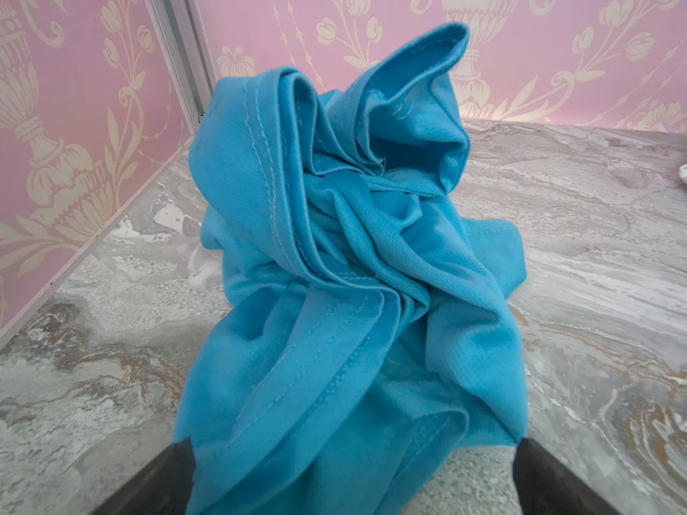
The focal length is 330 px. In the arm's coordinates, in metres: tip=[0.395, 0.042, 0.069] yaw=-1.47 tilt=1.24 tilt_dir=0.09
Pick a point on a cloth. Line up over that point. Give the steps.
Cloth: at (358, 369)
Spot straight below the gripper: (349, 495)
Gap right in the image ~ 0.003 m
Gap up in the image ~ 0.028 m
Image right, in the arm's axes = (cos(yaw), sin(yaw)) = (cos(-1.47), sin(-1.47)) = (0.101, -0.995)
Image up, in the arm's axes = (-sin(yaw), cos(yaw)) = (0.995, 0.101)
Move = gap right * image right + gap up * image up = 0.003 * (0.101, -0.995) + 0.028 * (0.995, 0.101) = (0.028, 0.000) m
Target = tip + move = (0.395, 0.042) + (0.028, 0.000) = (0.423, 0.042) m
Length of the move = sqrt(0.028**2 + 0.000**2) = 0.028 m
Lined up before moving (within 0.02 m)? 0.028 >= 0.02, so no
